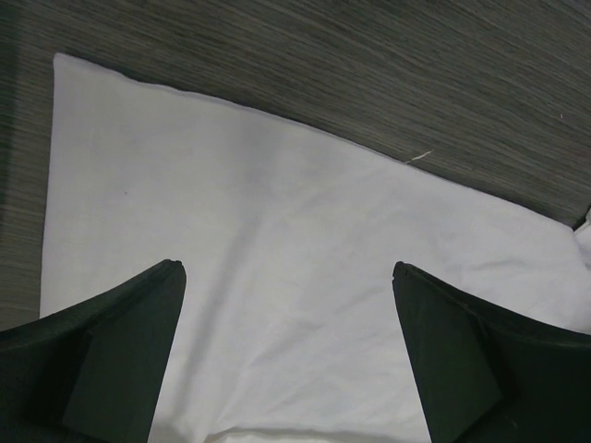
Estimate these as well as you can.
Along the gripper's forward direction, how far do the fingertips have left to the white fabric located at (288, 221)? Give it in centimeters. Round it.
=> 7
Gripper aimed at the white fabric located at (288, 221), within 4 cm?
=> No
